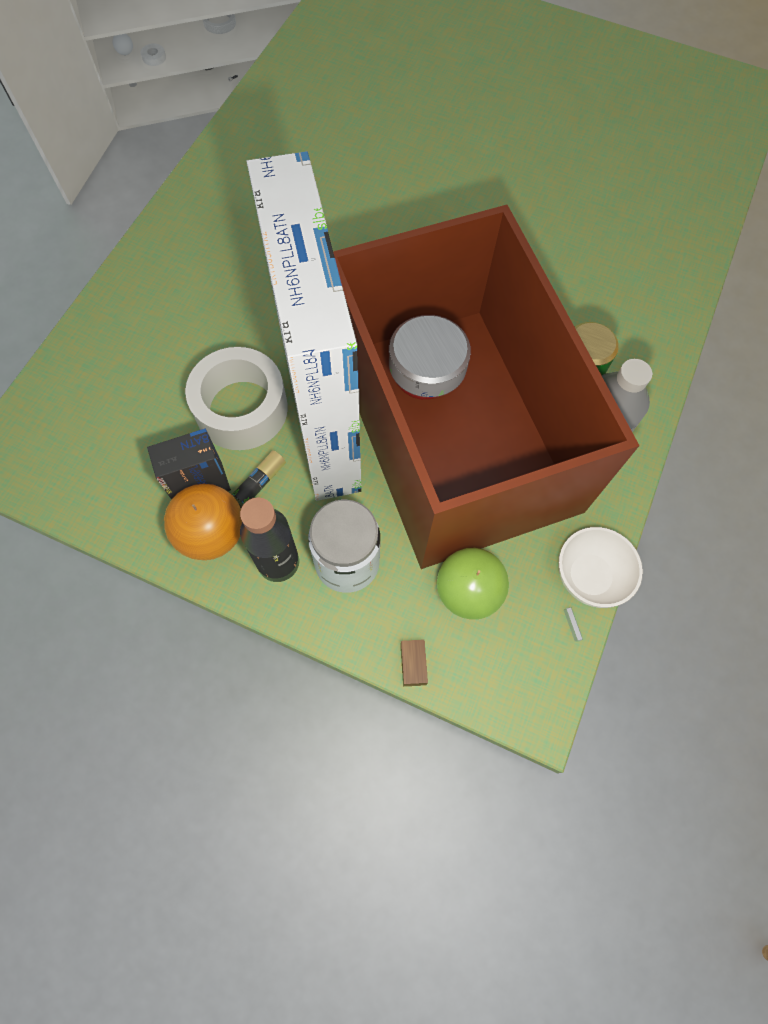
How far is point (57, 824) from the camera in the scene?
1.426 m

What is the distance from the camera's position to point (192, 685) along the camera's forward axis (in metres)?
1.533

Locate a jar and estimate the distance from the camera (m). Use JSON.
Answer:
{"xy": [345, 545], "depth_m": 0.646}

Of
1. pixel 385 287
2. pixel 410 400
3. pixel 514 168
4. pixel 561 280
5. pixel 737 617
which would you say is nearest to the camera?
pixel 385 287

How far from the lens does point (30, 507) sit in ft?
2.513

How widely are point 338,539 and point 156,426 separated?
0.303m

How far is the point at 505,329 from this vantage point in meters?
0.806

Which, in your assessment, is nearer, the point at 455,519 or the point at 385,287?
the point at 455,519

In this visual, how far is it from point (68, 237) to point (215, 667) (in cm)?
134.2

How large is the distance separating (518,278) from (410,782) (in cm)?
111.7

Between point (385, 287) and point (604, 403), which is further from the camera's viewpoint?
point (385, 287)

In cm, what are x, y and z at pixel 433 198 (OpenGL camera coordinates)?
(6.8, 43.3, -94.1)

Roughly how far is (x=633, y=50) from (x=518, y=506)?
2.799 ft

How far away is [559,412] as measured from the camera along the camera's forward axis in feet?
2.417

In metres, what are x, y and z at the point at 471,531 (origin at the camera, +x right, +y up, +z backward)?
(0.087, -0.019, -0.681)

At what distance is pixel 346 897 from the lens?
138.8 centimetres

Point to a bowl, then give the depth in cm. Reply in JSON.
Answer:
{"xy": [600, 567], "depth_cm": 74.9}

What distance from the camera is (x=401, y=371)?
0.701 m

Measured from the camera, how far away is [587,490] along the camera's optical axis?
2.275ft
